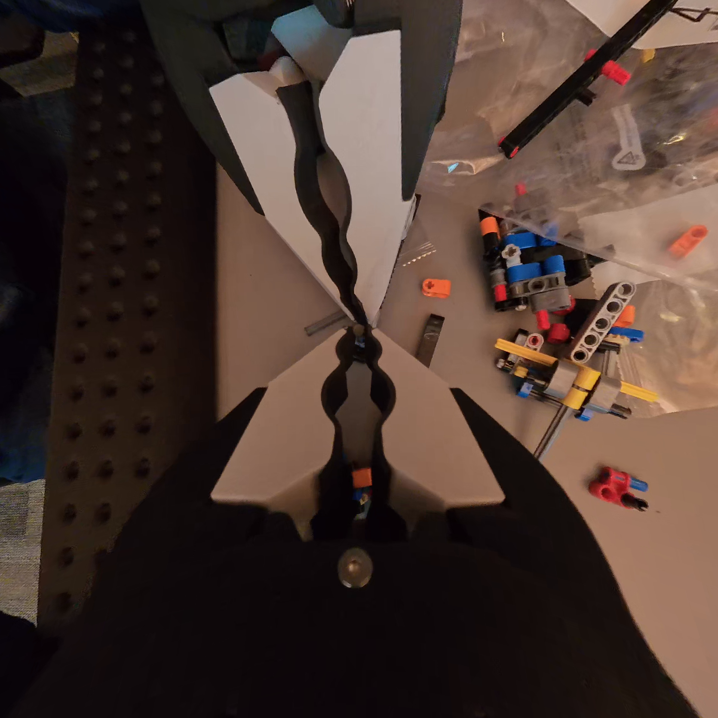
What's farther from the viewpoint: the dark perforated panel near (116, 272) or the surface at (28, 598)?
=> the surface at (28, 598)
How far into the scene is the orange connector near (436, 288), counting from the camera? No need to be exact.
=> about 163 millimetres
Which of these two is further from the camera: the long black beam near (575, 77), the surface at (288, 419)?
=> the long black beam near (575, 77)
